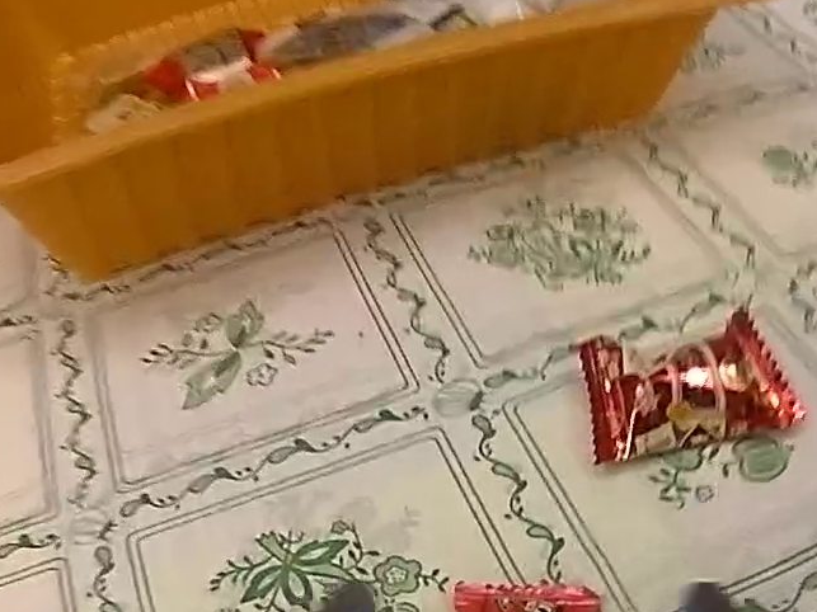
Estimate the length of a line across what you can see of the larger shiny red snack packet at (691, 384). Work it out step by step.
True size ≈ 5.0 cm
Edges: (588, 404), (780, 368)
Size in the image = √((780 - 588)² + (404 - 368)²) = 195 px
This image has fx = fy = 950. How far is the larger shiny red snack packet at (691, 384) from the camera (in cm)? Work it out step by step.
Depth = focal length · true size / size in the image = 950 · 5.0 / 195 = 24.4 cm
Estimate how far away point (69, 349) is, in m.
0.26
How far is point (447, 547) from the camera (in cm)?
21.5
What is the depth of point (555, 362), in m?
0.25
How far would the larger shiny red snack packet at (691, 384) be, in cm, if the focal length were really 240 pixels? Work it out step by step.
Depth = focal length · true size / size in the image = 240 · 5.0 / 195 = 6.2 cm
